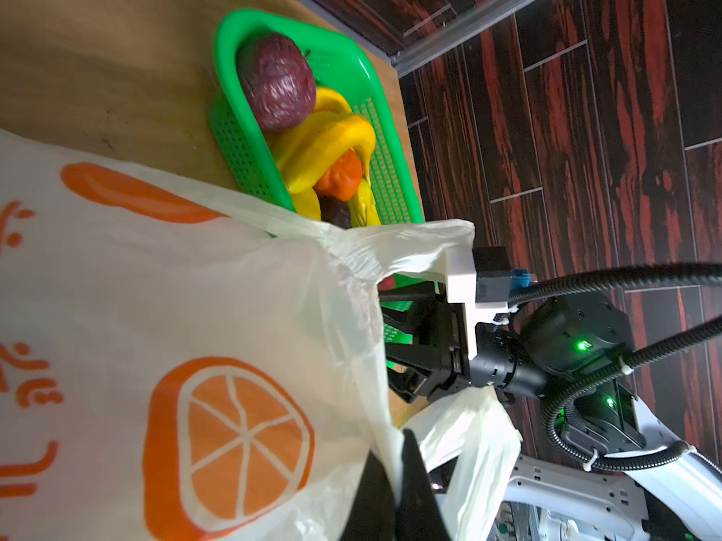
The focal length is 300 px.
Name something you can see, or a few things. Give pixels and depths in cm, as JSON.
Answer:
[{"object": "small orange fruit", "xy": [338, 176], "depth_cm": 40.0}, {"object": "wrinkled dark purple ball", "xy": [275, 89], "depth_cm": 28.0}]

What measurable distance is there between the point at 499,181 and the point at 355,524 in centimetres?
70.7

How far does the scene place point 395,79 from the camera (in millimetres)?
700

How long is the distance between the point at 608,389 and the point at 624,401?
2.0 centimetres

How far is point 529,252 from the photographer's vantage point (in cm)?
63.7

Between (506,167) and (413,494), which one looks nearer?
(413,494)

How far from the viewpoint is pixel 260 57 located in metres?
0.272

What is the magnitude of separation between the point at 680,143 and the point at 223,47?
690 mm

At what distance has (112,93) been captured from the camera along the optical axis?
0.931 ft

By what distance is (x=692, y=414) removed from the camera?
0.518 meters

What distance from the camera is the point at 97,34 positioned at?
282mm

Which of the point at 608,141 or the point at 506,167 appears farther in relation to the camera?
the point at 506,167

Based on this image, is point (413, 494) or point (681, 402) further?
point (681, 402)

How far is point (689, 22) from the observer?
444 mm

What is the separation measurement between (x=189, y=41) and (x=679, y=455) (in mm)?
597

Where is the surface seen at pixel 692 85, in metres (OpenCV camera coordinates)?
(0.548, -0.287, 0.451)

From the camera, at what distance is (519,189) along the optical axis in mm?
629

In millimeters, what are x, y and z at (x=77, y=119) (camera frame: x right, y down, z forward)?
(-220, -110, 264)
